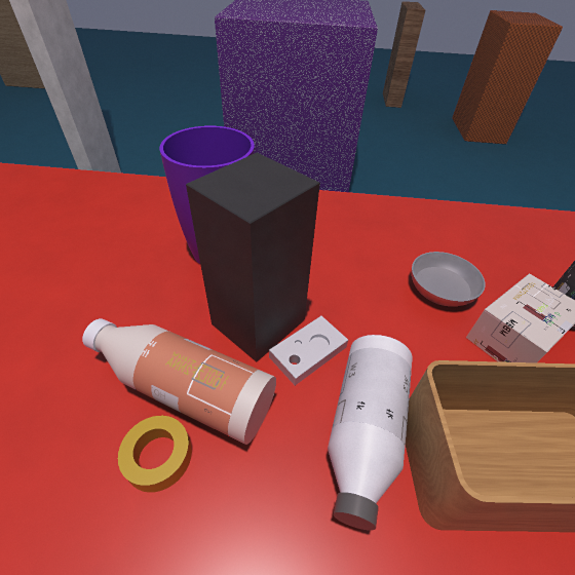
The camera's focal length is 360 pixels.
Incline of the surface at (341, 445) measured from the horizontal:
55 degrees
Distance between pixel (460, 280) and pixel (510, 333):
11.6 centimetres
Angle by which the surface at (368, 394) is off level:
17 degrees
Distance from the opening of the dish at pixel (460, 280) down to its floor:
1.8 centimetres
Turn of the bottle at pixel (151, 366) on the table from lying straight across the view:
25 degrees
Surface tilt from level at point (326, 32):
90 degrees
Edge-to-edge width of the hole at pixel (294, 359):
1.1 centimetres
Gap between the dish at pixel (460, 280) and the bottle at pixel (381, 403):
10.8 centimetres
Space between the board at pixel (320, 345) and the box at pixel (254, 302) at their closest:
0.5 centimetres
